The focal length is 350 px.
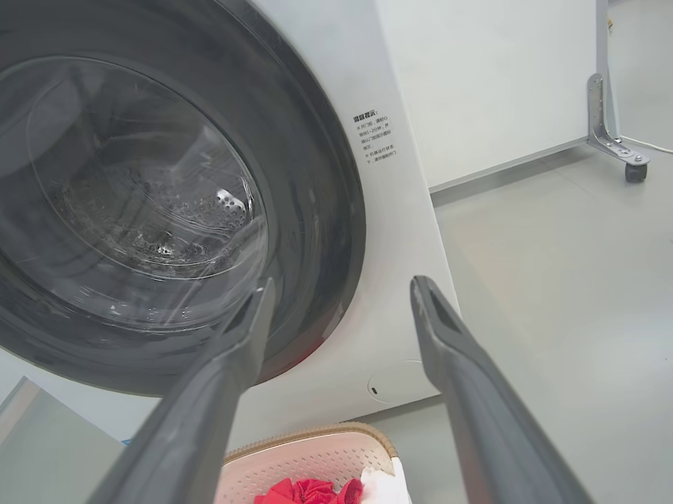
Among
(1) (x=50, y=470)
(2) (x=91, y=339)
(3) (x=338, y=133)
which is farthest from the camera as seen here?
(1) (x=50, y=470)

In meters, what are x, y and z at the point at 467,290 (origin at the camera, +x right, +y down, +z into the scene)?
(0.300, 0.088, 0.770)

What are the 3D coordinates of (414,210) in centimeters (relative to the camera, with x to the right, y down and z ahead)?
(8.6, -4.6, 38.2)

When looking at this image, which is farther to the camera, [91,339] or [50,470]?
[50,470]

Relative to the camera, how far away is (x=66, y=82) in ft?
1.04

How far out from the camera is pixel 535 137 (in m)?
0.95

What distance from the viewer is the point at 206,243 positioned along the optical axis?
429 mm

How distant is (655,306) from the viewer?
555mm

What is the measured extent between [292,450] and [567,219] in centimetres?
82.1

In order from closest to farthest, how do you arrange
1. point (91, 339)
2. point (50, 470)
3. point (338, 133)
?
point (338, 133), point (91, 339), point (50, 470)

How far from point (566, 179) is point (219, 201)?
100.6cm

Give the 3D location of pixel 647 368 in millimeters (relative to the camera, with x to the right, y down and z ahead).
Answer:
(473, 176, 477)

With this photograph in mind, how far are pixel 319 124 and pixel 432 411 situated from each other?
0.49m

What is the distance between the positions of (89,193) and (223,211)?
0.15 meters

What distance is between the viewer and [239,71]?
0.29 meters

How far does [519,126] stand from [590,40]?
243 mm

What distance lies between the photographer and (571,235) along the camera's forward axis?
78.4 cm

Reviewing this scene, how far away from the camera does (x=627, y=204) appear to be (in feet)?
2.60

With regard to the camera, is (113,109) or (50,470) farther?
(50,470)

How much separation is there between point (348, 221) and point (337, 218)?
0.01 meters

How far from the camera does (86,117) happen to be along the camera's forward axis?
0.35 meters

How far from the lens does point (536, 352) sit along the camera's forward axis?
57.6 cm
